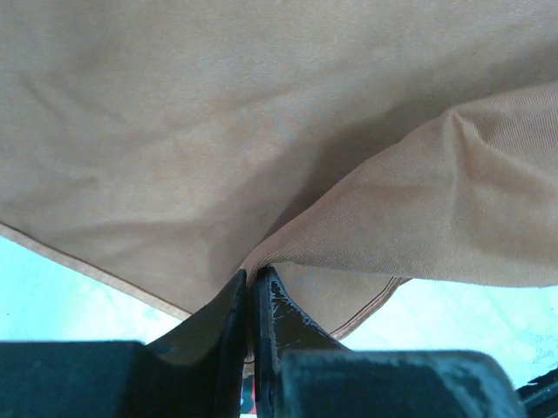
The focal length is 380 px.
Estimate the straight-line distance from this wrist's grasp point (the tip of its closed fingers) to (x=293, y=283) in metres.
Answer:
0.03

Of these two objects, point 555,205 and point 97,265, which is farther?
point 97,265

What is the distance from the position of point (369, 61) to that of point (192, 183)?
0.09 metres

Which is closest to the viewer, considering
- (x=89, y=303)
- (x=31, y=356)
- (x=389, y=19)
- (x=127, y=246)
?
(x=31, y=356)

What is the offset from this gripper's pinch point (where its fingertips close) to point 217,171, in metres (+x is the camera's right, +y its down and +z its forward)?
(-0.018, -0.043, 0.016)

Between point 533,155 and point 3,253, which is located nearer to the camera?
point 533,155

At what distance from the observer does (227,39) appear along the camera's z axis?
0.445ft

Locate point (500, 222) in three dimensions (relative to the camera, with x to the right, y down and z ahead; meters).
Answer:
(0.083, 0.005, 0.140)

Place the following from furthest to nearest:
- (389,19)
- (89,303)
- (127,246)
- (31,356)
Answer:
(89,303)
(127,246)
(389,19)
(31,356)

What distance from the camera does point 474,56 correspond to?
14.0 cm

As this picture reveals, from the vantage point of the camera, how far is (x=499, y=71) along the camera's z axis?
143 mm

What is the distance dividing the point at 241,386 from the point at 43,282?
0.479 ft

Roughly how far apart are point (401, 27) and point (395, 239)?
0.08m

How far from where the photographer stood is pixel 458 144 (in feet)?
0.45

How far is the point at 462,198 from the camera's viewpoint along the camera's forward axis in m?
0.14

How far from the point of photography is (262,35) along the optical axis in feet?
0.44

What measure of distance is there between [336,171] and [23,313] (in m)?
0.19

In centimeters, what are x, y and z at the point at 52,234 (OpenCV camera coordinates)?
(-11.0, 1.3, 18.0)

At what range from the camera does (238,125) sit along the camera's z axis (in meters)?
0.15

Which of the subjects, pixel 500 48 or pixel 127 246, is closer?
pixel 500 48

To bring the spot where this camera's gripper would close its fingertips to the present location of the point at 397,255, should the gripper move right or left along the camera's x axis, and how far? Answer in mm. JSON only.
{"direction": "right", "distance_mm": 52}

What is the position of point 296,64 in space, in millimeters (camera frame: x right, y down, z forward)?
(7, -54, 141)

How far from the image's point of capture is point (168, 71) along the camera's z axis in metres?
0.14

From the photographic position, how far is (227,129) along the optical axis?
0.15 meters

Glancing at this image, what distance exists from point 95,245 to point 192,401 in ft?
0.51

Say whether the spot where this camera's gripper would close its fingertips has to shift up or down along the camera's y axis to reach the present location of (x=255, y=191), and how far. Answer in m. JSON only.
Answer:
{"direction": "up", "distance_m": 0.034}

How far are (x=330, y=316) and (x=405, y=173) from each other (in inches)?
3.57
